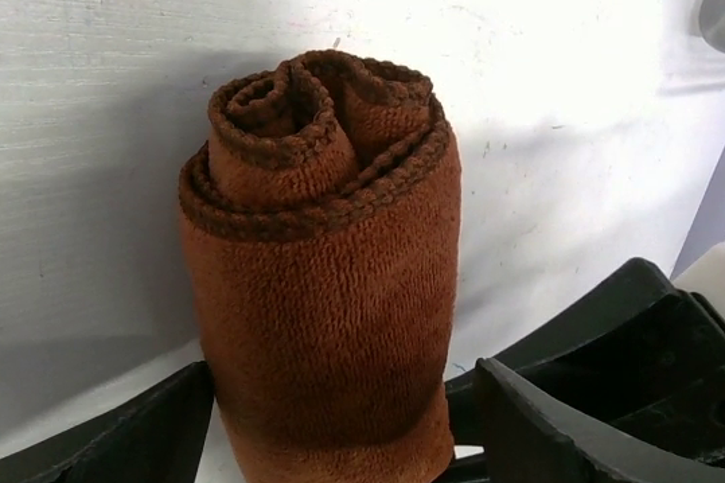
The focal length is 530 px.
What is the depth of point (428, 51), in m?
0.181
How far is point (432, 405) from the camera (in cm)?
15.1
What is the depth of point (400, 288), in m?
0.117
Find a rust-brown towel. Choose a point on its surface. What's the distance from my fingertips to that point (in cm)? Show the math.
Where the fingertips would meet: at (344, 365), depth: about 14.8 cm
Rust-brown towel: at (324, 315), depth: about 11.2 cm
Forward = object depth - fingertip depth = 11.2 - 14.8 = -3.6 cm
Right of the fingertips: about -0.2 cm
Down from the fingertips: about -1.7 cm
Straight-line distance = sqrt(forward^2 + right^2 + down^2) = sqrt((-3.6)^2 + (-0.2)^2 + (-1.7)^2) = 4.0 cm
